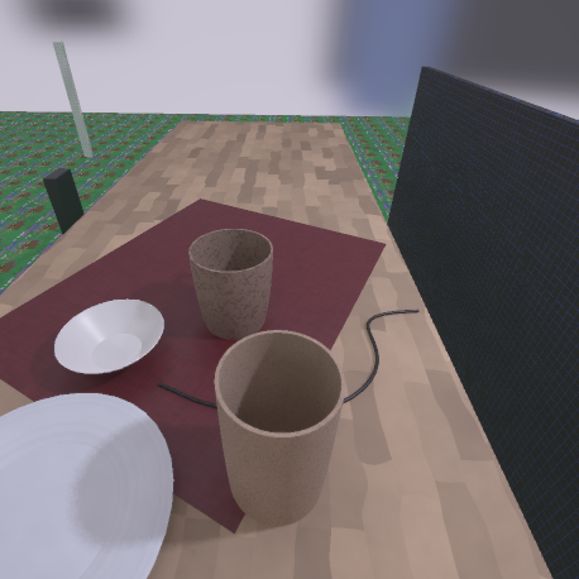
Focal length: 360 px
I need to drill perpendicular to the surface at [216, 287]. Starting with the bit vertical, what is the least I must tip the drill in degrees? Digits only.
88
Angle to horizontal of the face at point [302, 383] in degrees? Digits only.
89
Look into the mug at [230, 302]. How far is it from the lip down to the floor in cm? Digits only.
10
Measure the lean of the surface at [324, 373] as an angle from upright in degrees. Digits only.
0
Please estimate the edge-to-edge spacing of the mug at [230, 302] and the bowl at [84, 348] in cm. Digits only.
4
